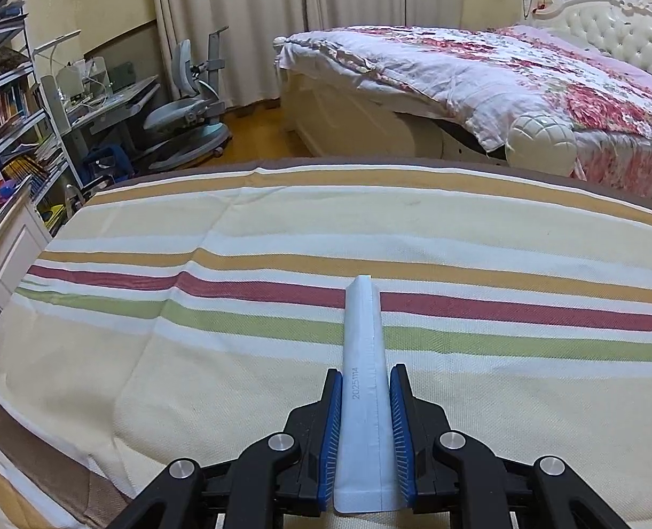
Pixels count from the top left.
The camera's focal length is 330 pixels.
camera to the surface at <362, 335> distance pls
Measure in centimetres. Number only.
12.8
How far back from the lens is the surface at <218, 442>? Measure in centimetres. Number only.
10.9
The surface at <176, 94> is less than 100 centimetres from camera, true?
nope
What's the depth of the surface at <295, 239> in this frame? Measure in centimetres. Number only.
18.7
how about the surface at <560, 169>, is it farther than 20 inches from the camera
nope
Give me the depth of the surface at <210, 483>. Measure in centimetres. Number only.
6.3
